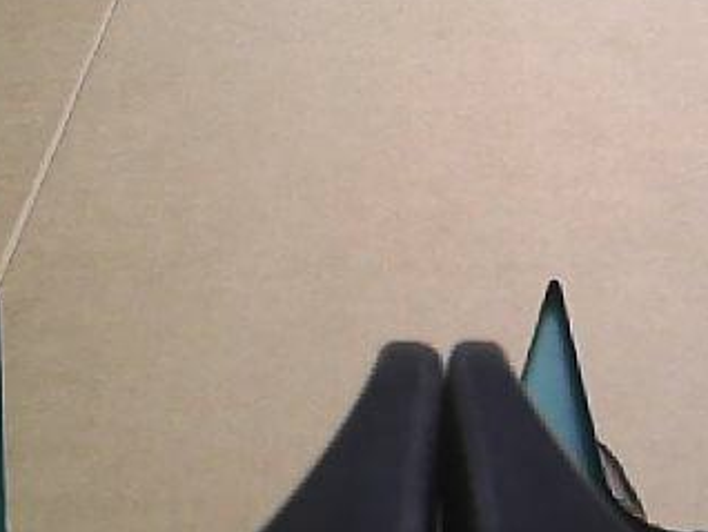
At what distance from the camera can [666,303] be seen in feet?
1.16

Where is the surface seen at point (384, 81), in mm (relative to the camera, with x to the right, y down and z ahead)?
(12, -74, 436)

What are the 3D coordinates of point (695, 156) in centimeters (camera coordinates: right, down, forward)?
(12.8, -4.0, 40.2)

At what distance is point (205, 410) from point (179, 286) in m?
0.05

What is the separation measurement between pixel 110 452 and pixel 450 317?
0.354 feet

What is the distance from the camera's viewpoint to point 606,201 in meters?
0.39

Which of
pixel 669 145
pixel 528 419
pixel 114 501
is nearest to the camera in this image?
pixel 528 419

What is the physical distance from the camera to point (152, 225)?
1.257ft

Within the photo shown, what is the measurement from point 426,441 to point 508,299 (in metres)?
0.26

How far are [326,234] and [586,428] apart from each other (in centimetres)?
11.0

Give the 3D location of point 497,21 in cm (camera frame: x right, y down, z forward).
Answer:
(6.2, -10.5, 46.3)

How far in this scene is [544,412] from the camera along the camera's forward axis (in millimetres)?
329

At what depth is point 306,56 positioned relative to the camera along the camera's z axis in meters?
0.45

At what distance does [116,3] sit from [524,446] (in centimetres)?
41.8

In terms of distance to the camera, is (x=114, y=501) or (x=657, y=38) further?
(x=657, y=38)

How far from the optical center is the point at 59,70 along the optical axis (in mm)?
442

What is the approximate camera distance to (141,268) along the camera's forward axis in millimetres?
369

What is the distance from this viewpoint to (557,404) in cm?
33.1

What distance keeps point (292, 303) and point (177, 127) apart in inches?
3.94

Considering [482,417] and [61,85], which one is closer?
[482,417]

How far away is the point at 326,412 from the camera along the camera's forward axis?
32.9 centimetres

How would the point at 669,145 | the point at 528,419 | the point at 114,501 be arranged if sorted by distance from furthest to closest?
the point at 669,145, the point at 114,501, the point at 528,419
